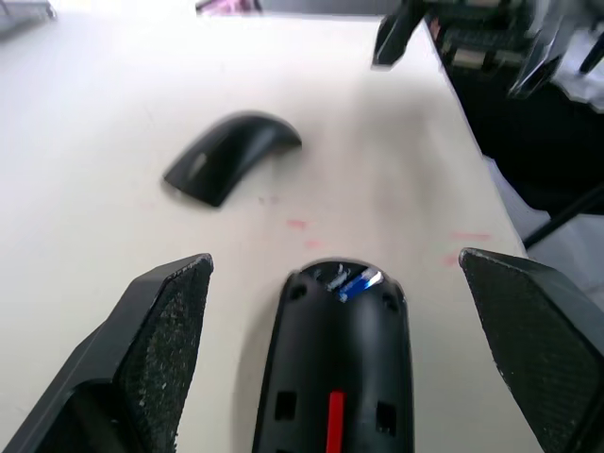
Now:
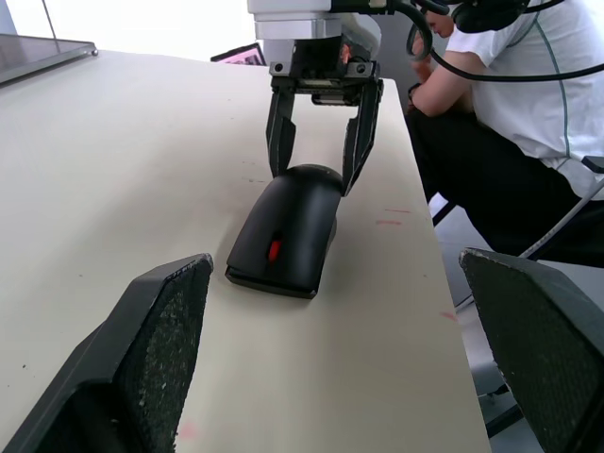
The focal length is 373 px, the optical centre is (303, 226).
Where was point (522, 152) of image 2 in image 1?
[567, 97]
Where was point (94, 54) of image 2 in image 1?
[52, 17]
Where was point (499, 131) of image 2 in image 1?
hidden
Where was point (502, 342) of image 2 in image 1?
on the gripper
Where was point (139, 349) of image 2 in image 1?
on the gripper
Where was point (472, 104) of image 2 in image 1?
hidden
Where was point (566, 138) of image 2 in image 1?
out of view
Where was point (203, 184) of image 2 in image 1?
[200, 207]
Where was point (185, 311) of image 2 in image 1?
on the gripper
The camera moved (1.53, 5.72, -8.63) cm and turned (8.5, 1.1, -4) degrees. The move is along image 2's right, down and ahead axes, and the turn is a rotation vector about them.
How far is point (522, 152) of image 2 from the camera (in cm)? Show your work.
Match in image 1: (567, 97)
Lens distortion: small
With the camera's turn undone = (567, 97) rotated by (-8.5, -1.1, 4) degrees = (554, 175)
Parallax in x = 554 - 522 = 32 px
Pixels from centre = 554 - 303 = 251 px
Depth = (focal length × move right - pixels from centre × move ahead) / parallax = (373 × 1.53 - 251 × (-8.63)) / 32 = (570.69 - (-2166.13)) / 32 = 2736.82 / 32 = 85.5 cm
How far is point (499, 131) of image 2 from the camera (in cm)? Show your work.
Match in image 1: hidden, so can't triangulate
Depth ≈ 88.6 cm
